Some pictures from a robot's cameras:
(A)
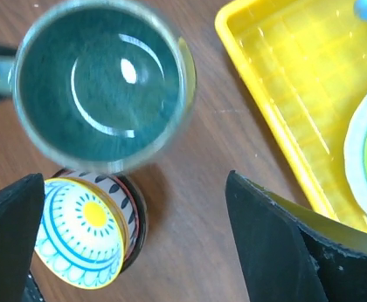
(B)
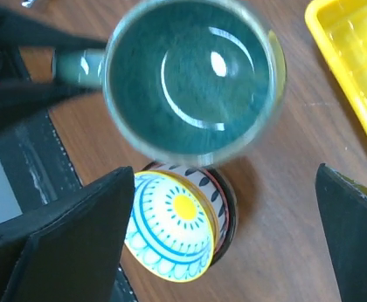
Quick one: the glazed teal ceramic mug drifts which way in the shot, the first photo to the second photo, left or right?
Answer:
right
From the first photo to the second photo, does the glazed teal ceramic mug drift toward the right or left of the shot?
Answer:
right
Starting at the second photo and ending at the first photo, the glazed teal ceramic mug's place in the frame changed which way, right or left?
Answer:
left
